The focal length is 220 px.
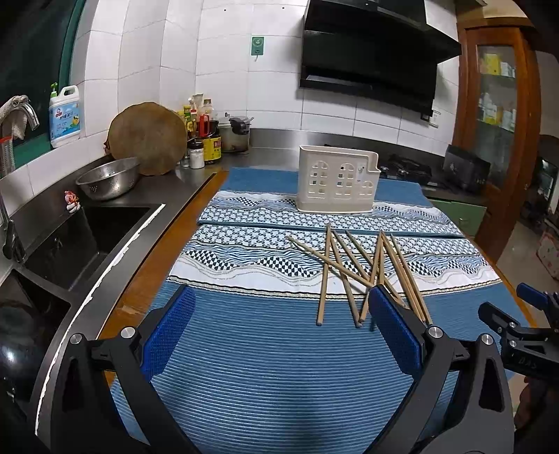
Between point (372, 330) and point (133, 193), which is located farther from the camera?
point (133, 193)

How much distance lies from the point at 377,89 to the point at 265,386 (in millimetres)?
1408

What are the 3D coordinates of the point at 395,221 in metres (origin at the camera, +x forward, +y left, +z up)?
(0.469, -0.274, 0.011)

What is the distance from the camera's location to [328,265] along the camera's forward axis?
0.338 metres

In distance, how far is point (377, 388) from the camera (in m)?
0.166

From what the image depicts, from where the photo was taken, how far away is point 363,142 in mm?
1211

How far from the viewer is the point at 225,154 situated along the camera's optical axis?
3.389 feet

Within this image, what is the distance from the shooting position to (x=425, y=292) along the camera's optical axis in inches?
11.25

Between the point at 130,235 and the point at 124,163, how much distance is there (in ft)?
1.588

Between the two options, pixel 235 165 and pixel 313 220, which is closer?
pixel 313 220

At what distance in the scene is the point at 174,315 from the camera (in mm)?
83

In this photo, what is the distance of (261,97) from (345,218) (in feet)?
3.276

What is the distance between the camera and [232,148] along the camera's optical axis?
40.93 inches

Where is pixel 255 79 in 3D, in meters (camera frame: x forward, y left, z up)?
(1.036, 0.154, 0.854)

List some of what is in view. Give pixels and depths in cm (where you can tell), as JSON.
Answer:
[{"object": "blue patterned mat", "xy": [273, 356], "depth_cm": 20.7}, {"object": "detergent jug", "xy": [65, 115]}, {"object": "dark sink", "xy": [73, 241]}, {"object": "cream plastic utensil holder", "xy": [336, 179], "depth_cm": 45.3}, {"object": "round wooden board", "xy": [147, 138], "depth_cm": 66.5}]

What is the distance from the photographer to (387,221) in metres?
0.477

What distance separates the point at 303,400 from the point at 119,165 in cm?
94.0

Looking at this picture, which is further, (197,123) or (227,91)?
(227,91)
